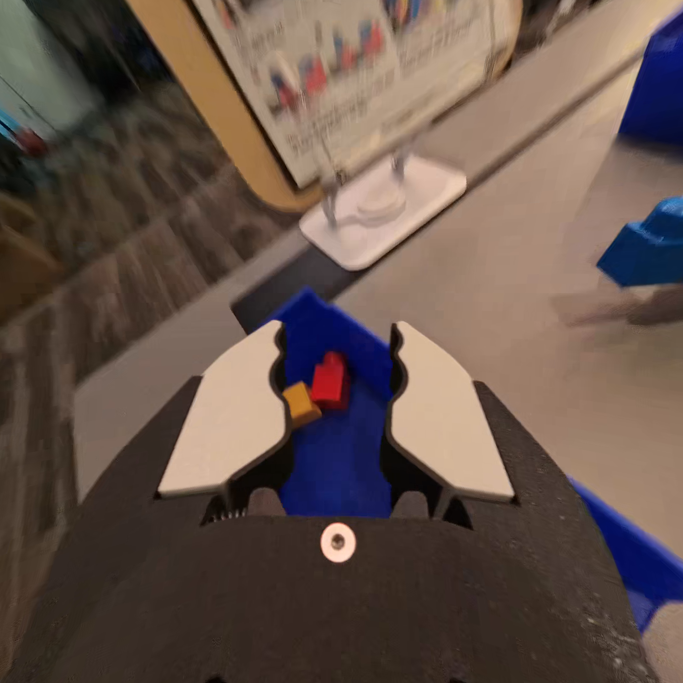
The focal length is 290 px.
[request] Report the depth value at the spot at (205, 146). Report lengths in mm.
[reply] Roughly 2795 mm from the viewpoint.
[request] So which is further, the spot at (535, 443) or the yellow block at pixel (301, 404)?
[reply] The yellow block at pixel (301, 404) sits farther back.
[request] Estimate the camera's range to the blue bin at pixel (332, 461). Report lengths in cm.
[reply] Maybe 27.9 cm.
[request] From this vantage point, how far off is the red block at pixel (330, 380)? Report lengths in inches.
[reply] It's 11.3 in away.
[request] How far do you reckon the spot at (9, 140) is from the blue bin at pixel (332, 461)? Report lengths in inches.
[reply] Close to 236.8 in.
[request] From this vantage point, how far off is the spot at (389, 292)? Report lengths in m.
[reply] The camera is 0.361 m from the spot at (389, 292).
